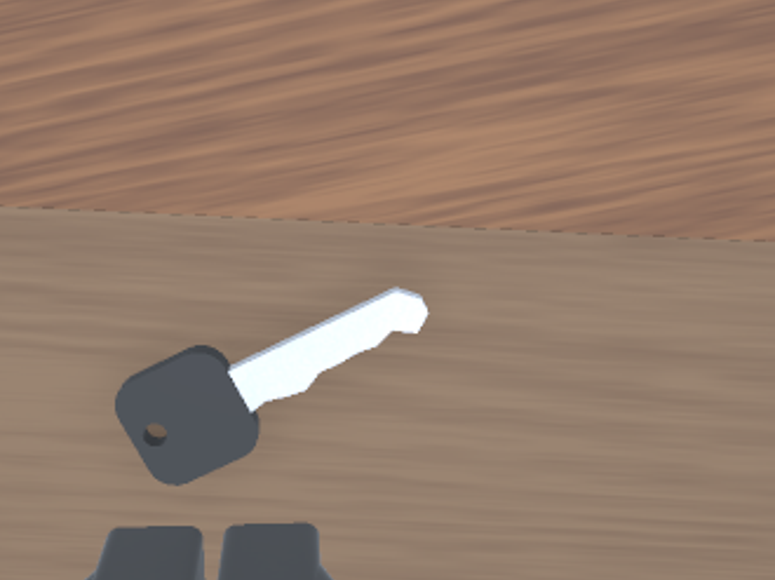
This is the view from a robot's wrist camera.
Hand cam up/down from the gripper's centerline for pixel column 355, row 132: up
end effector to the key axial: 6.1 cm
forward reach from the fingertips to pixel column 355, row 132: 6.5 cm
